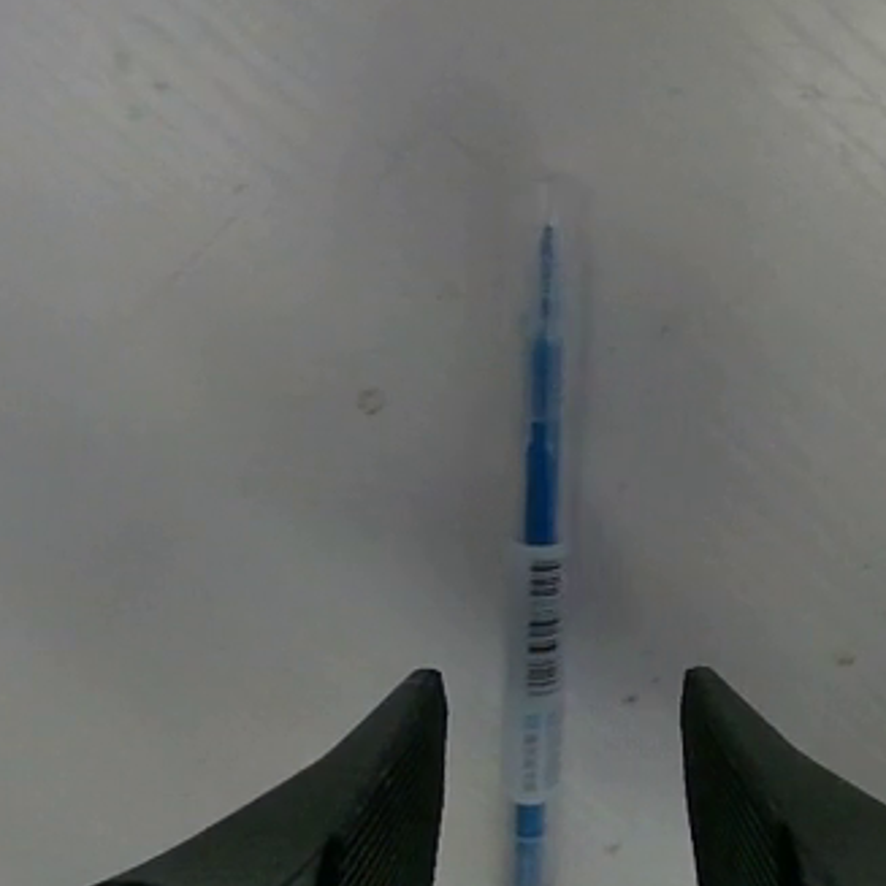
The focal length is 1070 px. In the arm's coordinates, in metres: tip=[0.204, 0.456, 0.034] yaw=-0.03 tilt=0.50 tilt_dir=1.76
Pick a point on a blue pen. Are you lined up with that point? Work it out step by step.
Blue pen: pixel (537, 667)
Going straight down, the gripper lands at: (584, 587)
Offset right in the image ≈ -0.007 m
Offset up in the image ≈ -0.014 m
Image right, in the arm's axes = (cos(yaw), sin(yaw)) = (cos(-0.03), sin(-0.03)) = (1.000, -0.030)
Image up, in the arm's axes = (-sin(yaw), cos(yaw)) = (0.030, 1.000)
Move = offset right * image right + offset up * image up = -0.007 * (1.000, -0.030) + (-0.014) * (0.030, 1.000) = (-0.007, -0.014) m
Goal = tip + move = (0.204, 0.456) + (-0.007, -0.014) = (0.197, 0.442) m
Length of the move = sqrt((-0.007)^2 + (-0.014)^2) = 0.016 m
Lined up (within 0.02 m)? 0.016 < 0.02, so yes
